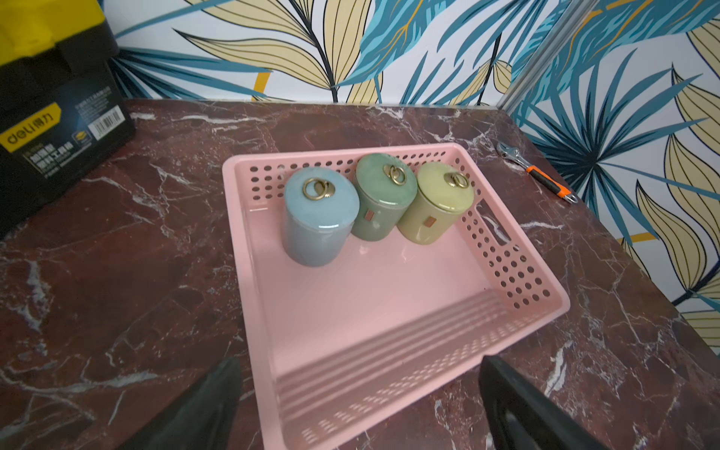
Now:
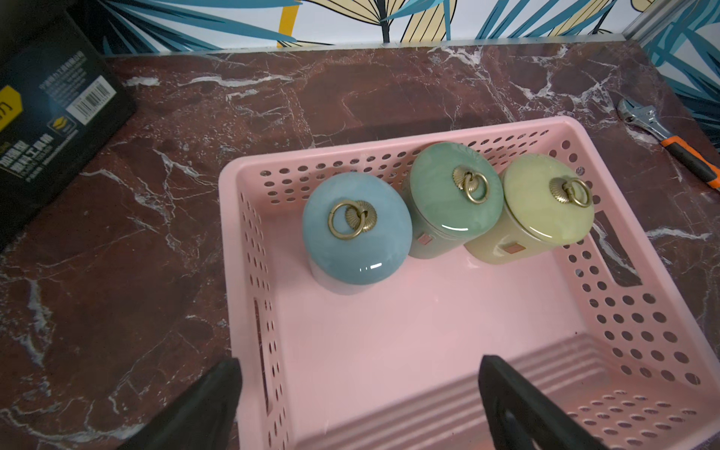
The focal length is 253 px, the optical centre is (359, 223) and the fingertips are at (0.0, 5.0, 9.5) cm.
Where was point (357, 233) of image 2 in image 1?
[322, 197]
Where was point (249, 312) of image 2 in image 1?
[251, 267]
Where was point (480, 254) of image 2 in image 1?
[410, 235]
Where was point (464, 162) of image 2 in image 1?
[389, 162]
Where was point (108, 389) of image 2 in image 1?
[105, 346]
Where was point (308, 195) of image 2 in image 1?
[283, 189]
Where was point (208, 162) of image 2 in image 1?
[197, 174]
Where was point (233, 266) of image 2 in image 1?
[236, 231]
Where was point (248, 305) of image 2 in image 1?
[250, 261]
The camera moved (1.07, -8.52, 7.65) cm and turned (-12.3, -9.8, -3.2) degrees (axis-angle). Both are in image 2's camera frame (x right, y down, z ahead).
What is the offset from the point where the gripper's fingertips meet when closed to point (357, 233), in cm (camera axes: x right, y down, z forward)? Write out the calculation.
In image 1: (322, 197)
Lens distortion: small
With the camera's turn undone = (322, 197) rotated by (12.3, 9.8, 3.2) degrees = (368, 140)
Disparity in y = 140 - 233 = -93 px
Pixels from centre = 140 - 223 = -83 px
Depth = (focal length * move down - pixels from centre * move ahead) / disparity = (253 * (-8.52) - (-83) * 7.65) / (-93) = (-2155.56 - (-634.95)) / (-93) = -1520.61 / (-93) = 16.4 cm
Right of the camera = (x - centre x) * depth / focal length = (357 - 359) * 16.4 / 253 = -0.1 cm
Down from the camera = (y - centre y) * depth / focal length = (233 - 223) * 16.4 / 253 = 0.6 cm
From the fingertips = (right, down, depth) - fingertips = (-0.1, 0.6, 16.4) - (0.0, 5.0, 9.5) = (-0.1, -4.4, 6.9) cm
If I closed now, would that point be between the fingertips? no
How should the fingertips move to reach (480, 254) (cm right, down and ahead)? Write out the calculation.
In image 1: (410, 235)
Lens distortion: small
With the camera's turn undone = (410, 235) rotated by (12.3, 9.8, 3.2) degrees = (459, 184)
Disparity in y = 184 - 254 = -70 px
Pixels from centre = 184 - 223 = -39 px
Depth = (focal length * move down - pixels from centre * move ahead) / disparity = (253 * (-8.52) - (-39) * 7.65) / (-70) = (-2155.56 - (-298.35)) / (-70) = -1857.21 / (-70) = 26.5 cm
Right of the camera ~ 12.7 cm
Down from the camera ~ 3.0 cm
From the fingertips = (right, down, depth) - fingertips = (12.7, 3.0, 26.5) - (0.0, 5.0, 9.5) = (12.7, -2.0, 17.0) cm
If I closed now, would that point be between the fingertips? no
